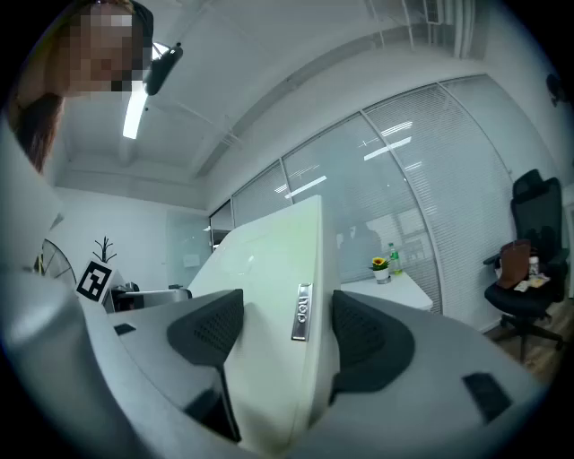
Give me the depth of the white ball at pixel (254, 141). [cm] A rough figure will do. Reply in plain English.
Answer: This image doesn't seem to have a white ball in it.
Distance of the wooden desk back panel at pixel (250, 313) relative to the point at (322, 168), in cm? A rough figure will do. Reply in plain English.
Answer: I can't tell, because I don't see any wooden desk back panel.
Could you figure out which of the point at (399, 254) and the panel at pixel (268, 268) is farther away? Reply in plain English.
Answer: Of the point at (399, 254) and the panel at pixel (268, 268), the one farther from the camera is the point at (399, 254).
Is the point at (163, 233) more remote from the camera than the point at (334, 181)? Yes or no?
Answer: Yes.
